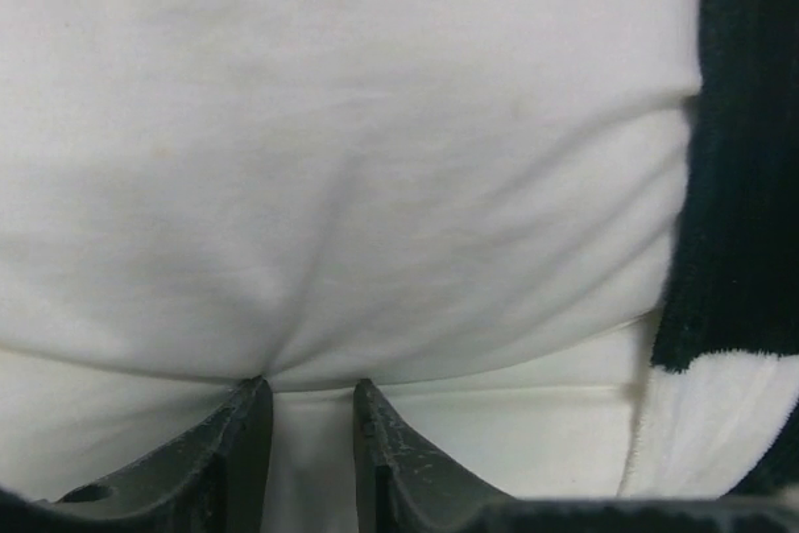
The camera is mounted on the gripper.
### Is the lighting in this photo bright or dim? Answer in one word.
Dim

### Horizontally speaking, is the spot at (778,172) right of the tool tip? Answer in JSON.
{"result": true}

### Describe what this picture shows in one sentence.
A dark gripper is up against creased white fabric, with dark and white fuzzy material along the right side.

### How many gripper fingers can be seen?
Two gripper fingers can be seen.

